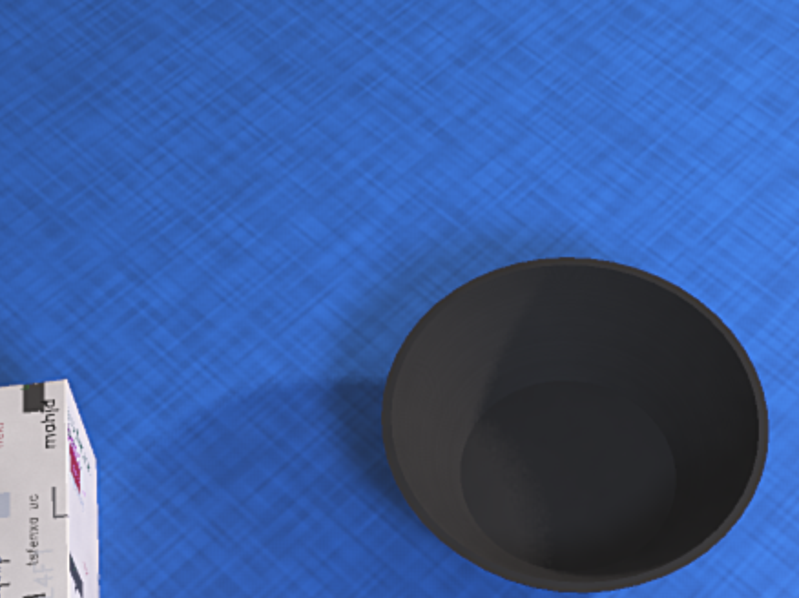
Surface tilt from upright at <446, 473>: 33 degrees
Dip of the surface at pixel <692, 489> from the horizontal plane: 57 degrees
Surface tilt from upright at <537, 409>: 90 degrees
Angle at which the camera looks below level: 56 degrees
